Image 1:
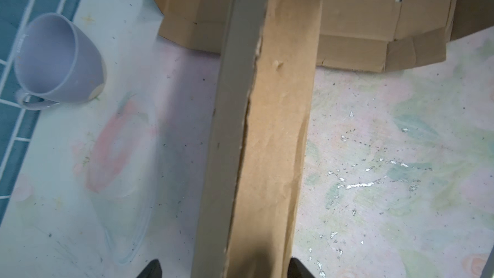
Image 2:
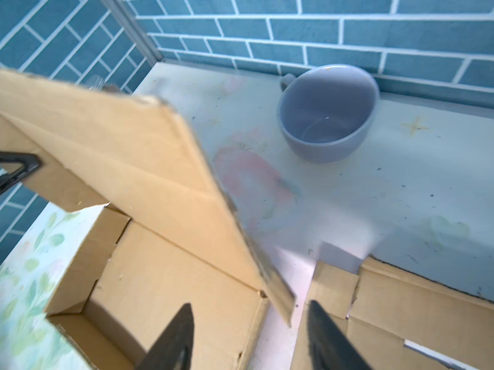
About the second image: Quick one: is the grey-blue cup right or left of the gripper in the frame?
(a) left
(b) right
(b) right
